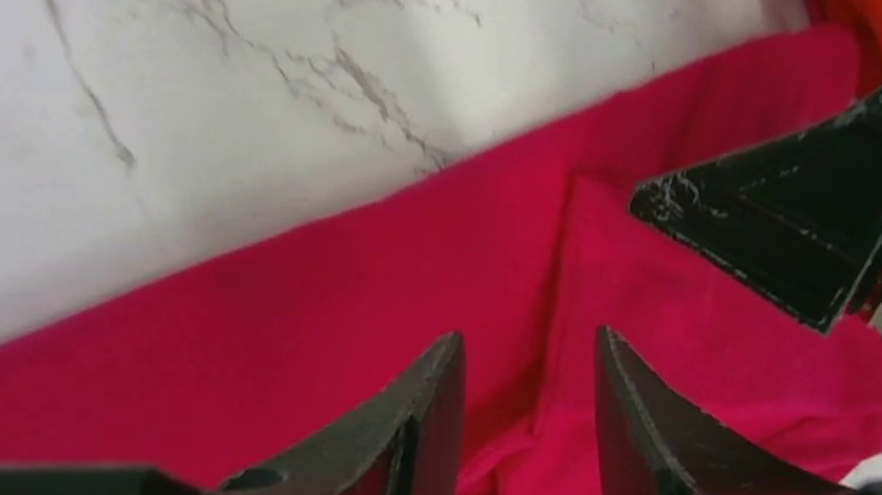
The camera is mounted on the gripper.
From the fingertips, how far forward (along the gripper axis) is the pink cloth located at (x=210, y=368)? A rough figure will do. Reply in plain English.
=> The pink cloth located at (x=210, y=368): 2 cm.
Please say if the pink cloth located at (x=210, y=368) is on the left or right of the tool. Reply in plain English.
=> Going by the photo, left.
